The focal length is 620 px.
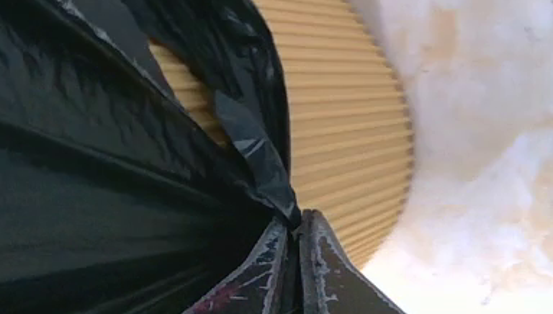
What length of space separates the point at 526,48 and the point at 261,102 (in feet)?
0.273

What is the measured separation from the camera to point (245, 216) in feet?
0.571

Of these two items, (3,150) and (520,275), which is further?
(520,275)

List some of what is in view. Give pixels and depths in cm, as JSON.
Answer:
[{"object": "bin", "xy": [340, 121], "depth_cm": 19.4}]

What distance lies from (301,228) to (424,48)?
0.106 metres

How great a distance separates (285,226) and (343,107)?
0.071m

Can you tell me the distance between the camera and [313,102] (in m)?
0.188

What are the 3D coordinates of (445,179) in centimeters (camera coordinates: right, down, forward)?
(5.9, 0.8, 21.2)

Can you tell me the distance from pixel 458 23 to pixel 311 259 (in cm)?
12.2

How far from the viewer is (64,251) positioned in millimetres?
159

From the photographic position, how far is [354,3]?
0.231m

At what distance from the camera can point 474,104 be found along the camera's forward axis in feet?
0.658

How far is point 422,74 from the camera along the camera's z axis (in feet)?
0.701

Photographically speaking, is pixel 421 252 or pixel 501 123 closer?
pixel 501 123

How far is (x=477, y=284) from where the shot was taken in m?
0.208

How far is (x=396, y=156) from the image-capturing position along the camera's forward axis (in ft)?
0.705

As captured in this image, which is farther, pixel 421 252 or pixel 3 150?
pixel 421 252

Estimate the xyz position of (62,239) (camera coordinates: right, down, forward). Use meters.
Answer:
(-0.053, 0.020, 0.159)
